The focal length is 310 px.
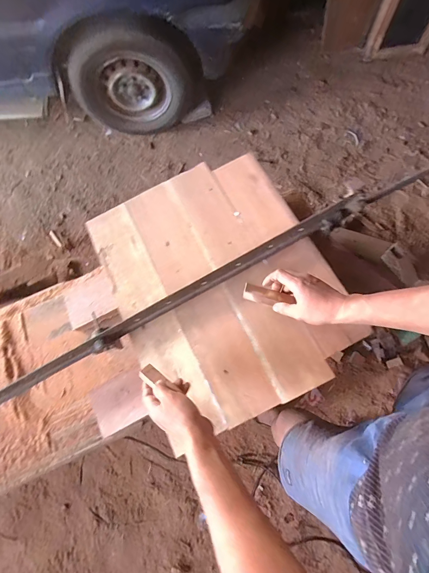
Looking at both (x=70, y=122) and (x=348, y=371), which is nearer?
(x=348, y=371)

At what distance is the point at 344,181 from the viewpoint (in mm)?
1796

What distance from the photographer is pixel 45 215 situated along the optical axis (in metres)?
1.781

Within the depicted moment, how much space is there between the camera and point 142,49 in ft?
4.829

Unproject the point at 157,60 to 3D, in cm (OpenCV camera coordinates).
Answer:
(-27.9, -110.9, 153.3)

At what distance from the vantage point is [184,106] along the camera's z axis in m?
1.843

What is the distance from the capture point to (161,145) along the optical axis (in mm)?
1899

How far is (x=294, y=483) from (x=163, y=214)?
65.6 centimetres

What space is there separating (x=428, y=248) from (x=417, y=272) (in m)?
0.210

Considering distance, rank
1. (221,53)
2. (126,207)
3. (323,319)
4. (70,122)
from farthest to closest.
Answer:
(70,122) → (221,53) → (126,207) → (323,319)

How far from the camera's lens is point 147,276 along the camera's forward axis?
69.9 cm

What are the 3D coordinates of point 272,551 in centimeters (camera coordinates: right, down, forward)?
(6.6, 30.1, 35.5)

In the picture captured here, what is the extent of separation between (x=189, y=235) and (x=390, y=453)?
1.769ft

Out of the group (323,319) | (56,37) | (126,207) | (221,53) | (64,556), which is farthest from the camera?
(221,53)

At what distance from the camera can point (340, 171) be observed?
6.028ft

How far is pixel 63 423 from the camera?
2.304 feet

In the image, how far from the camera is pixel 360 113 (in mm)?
1977

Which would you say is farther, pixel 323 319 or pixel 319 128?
pixel 319 128

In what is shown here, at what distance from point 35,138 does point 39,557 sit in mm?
2088

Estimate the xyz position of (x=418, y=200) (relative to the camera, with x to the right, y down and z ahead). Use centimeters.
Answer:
(111.9, -46.9, 171.2)

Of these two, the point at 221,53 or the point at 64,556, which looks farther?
the point at 221,53

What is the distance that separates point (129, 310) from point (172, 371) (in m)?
0.164

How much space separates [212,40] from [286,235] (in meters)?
1.361
